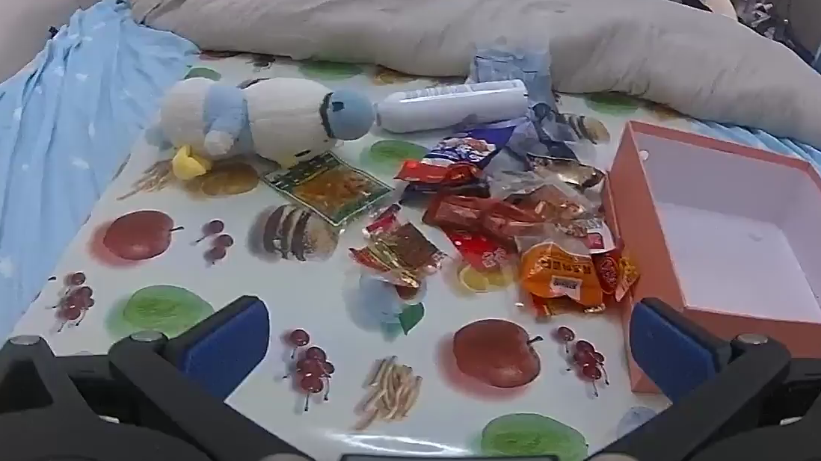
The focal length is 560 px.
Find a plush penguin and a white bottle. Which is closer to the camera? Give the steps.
Plush penguin: pixel (283, 119), depth ≈ 64.2 cm
White bottle: pixel (457, 106), depth ≈ 79.5 cm
Comparison: 64.2 < 79.5
Answer: plush penguin
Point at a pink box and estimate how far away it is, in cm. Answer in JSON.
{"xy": [740, 237], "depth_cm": 72.6}
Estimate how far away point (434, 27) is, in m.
0.934
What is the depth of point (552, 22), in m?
0.971
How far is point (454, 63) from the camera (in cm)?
93.3
